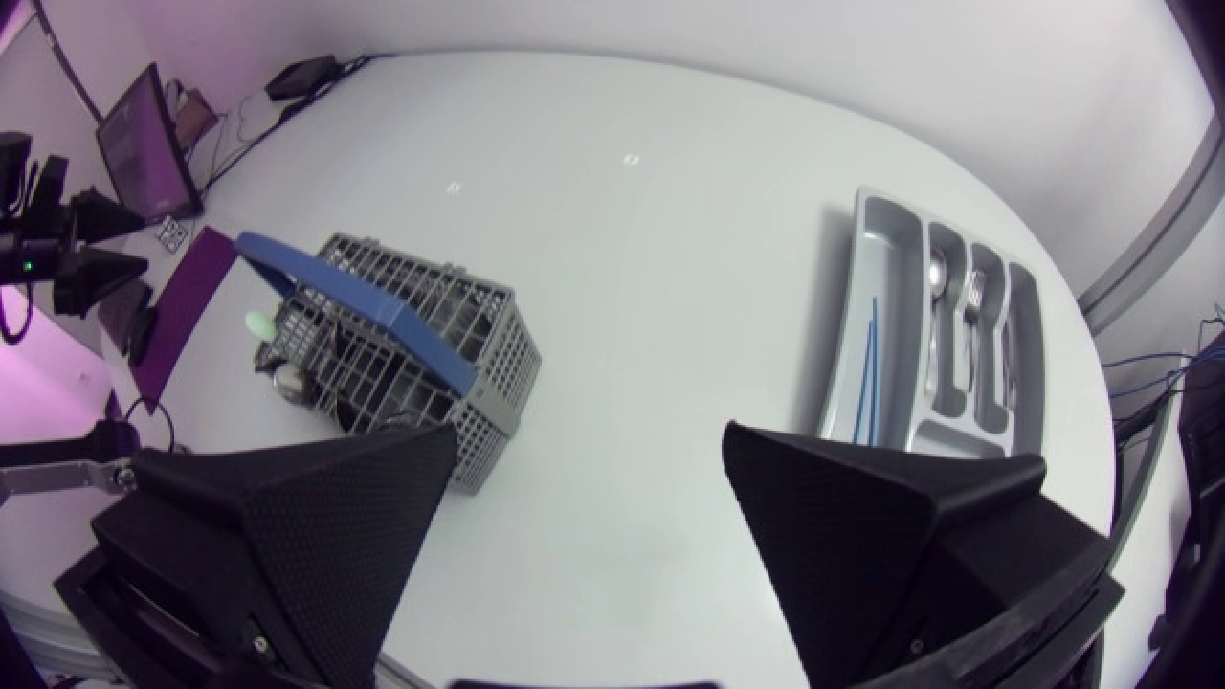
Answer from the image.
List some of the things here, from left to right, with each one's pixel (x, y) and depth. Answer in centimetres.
1. metal spoon: [289, 379], 28.1 cm
2. gray cutlery basket: [381, 335], 29.9 cm
3. metal spoon: [936, 276], 37.9 cm

